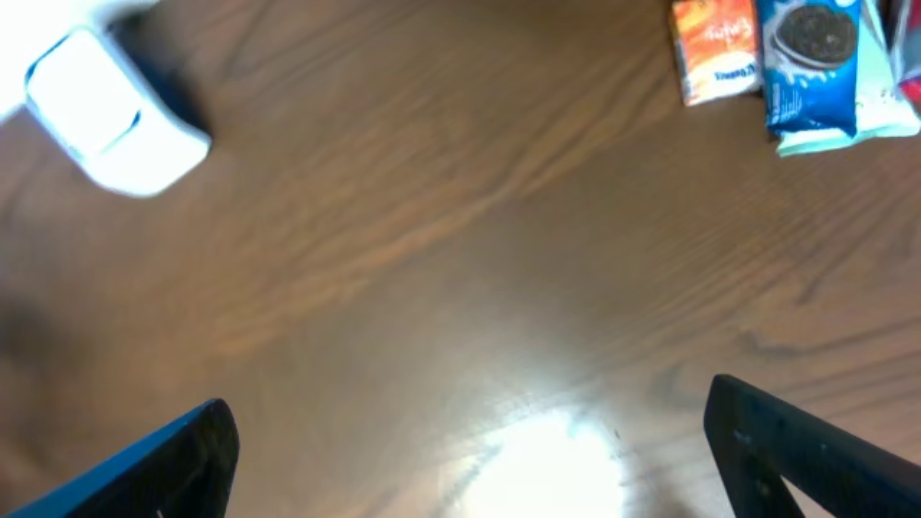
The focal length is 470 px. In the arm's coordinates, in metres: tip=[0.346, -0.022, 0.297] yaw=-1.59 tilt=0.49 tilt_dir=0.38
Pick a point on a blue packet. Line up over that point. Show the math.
Blue packet: pixel (808, 26)
Spot straight below the gripper: (531, 307)
Offset right in the image ≈ 0.182 m
Offset up in the image ≈ 0.195 m
Image right, in the arm's axes = (cos(yaw), sin(yaw)) = (cos(-1.59), sin(-1.59)) = (-0.019, -1.000)
Image up, in the arm's axes = (-sin(yaw), cos(yaw)) = (1.000, -0.019)
Move = offset right · image right + offset up · image up = 0.182 · (-0.019, -1.000) + 0.195 · (1.000, -0.019) = (0.192, -0.186) m
Target = tip + move = (0.346, -0.022) + (0.192, -0.186) = (0.538, -0.208) m
Length of the move = √(0.192² + (-0.186)²) = 0.267 m
Already lined up (within 0.02 m)? 0.267 ≥ 0.02, so no
